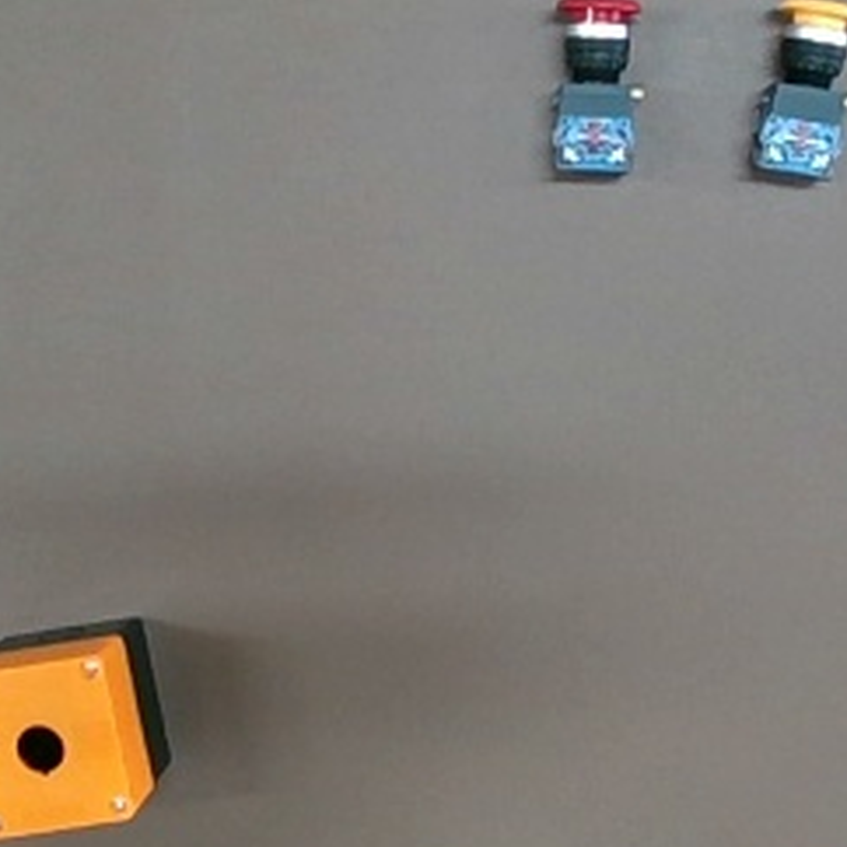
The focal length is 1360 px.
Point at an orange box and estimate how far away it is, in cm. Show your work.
Position in the image: (57, 719)
Edges: (41, 635), (79, 827)
Apparent size = √((79 − 41)² + (827 − 635)²) = 196 px
Actual size ≈ 8.8 cm
Distance = focal length × actual size ÷ apparent size = 1360 × 8.8 ÷ 196 = 61.1 cm
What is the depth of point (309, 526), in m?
0.656
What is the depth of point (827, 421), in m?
0.647
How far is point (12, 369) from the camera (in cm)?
64.7
